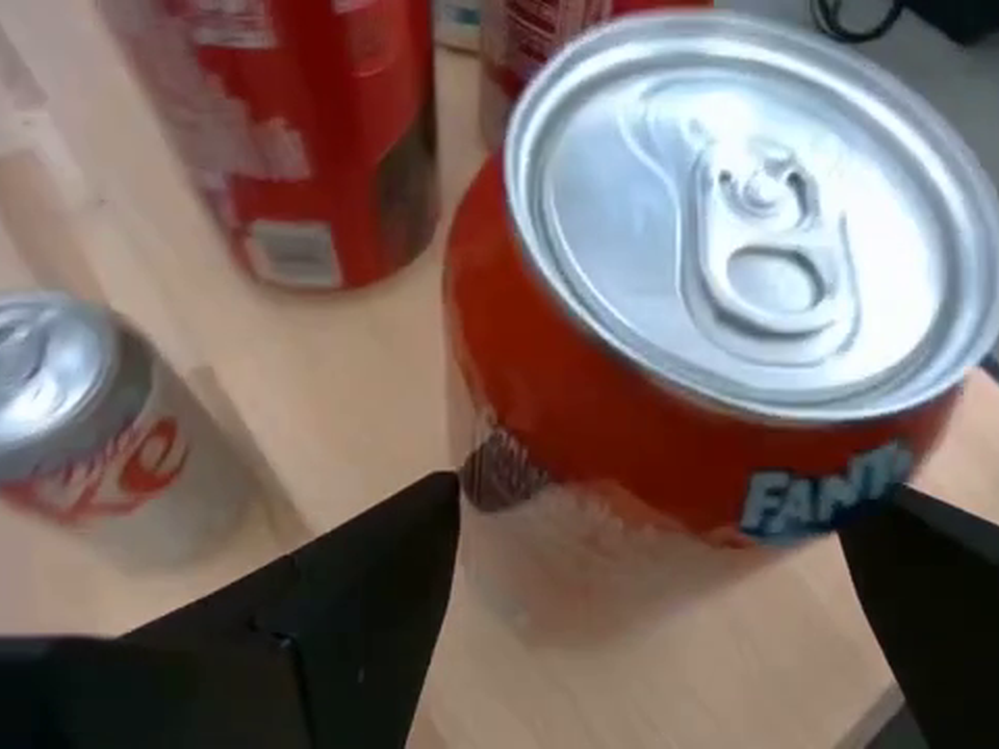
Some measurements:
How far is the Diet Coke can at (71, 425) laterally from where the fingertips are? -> 16.1 cm left.
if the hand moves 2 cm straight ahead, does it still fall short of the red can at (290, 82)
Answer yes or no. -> yes
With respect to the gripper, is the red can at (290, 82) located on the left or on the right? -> Left, no doubt.
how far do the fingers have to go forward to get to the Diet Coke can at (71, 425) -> I'd say 8.0 cm.
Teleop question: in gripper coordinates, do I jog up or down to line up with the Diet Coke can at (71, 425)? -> The gripper should go down.
